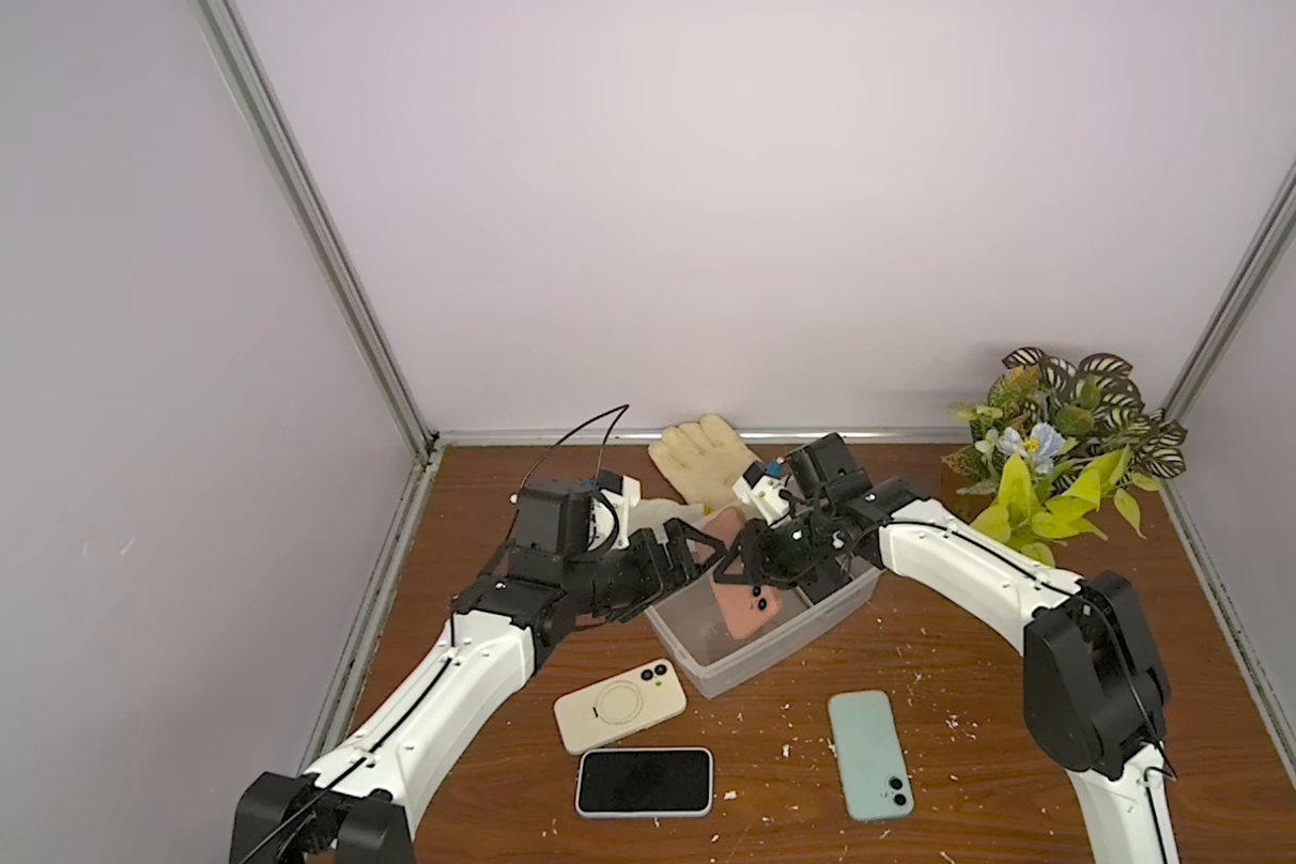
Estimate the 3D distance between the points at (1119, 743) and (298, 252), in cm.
104.2
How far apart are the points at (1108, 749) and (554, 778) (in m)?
0.605
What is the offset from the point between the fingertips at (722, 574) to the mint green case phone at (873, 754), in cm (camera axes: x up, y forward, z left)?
-20.7, -2.2, -17.6
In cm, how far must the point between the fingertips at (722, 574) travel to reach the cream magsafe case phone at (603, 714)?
22.1
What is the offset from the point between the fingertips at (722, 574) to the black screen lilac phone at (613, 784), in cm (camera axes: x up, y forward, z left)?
-23.8, -3.4, 12.4
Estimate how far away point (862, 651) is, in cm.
99.5
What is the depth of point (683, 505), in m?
1.140
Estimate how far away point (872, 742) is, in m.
0.911
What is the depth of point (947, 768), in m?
0.894
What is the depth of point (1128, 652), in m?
0.570
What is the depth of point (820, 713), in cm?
93.7
